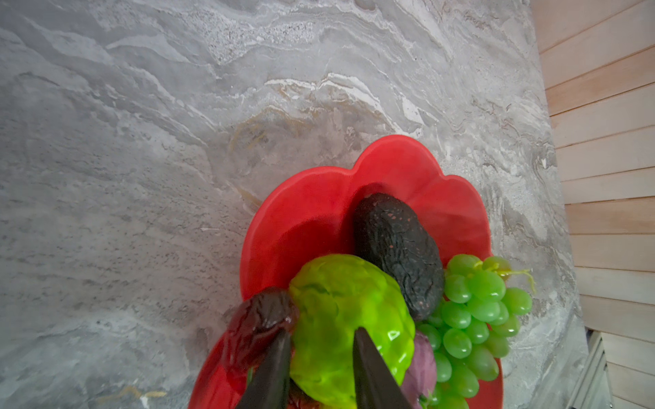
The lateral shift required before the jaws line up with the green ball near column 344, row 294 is 1.3 cm to the right.
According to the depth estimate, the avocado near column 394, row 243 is 15.0 cm from the camera.
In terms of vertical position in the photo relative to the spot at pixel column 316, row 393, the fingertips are further up.
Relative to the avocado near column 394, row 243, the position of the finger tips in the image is lower.
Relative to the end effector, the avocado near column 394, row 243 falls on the right.
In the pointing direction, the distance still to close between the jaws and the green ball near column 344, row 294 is 2.2 cm.
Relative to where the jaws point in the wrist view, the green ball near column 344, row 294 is 0.3 cm up.
